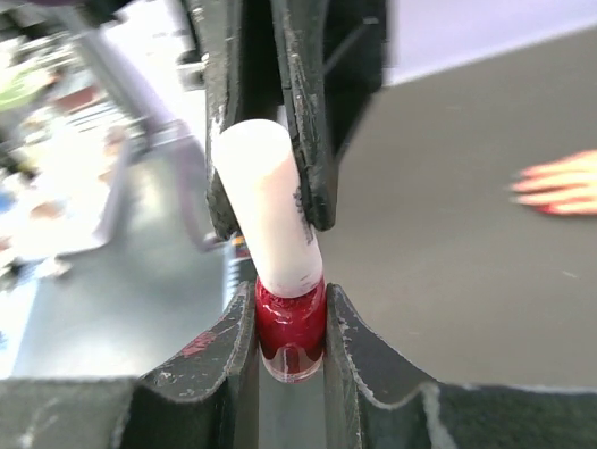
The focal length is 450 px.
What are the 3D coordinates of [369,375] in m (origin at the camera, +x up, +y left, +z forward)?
(-0.027, -0.013, 0.079)

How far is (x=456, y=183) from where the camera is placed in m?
0.60

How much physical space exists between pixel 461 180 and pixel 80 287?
596mm

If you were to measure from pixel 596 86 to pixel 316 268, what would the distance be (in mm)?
695

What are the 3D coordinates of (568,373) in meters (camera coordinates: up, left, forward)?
(-0.148, -0.269, 0.431)

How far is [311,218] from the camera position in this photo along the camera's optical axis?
0.336ft

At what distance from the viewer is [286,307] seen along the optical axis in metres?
0.11

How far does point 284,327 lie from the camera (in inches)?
4.49

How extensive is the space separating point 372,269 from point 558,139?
312 millimetres

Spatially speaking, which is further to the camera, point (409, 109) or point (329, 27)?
point (409, 109)

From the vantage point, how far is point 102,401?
0.03 meters

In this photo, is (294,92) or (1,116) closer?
(294,92)

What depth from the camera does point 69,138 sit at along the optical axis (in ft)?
2.94

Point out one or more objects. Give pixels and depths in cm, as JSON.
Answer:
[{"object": "small red polish bottle", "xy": [291, 326], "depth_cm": 11.4}]

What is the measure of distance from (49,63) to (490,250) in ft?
3.88

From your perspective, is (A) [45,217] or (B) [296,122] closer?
(B) [296,122]

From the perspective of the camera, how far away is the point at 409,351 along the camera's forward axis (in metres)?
0.49

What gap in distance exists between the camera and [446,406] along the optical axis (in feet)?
0.12
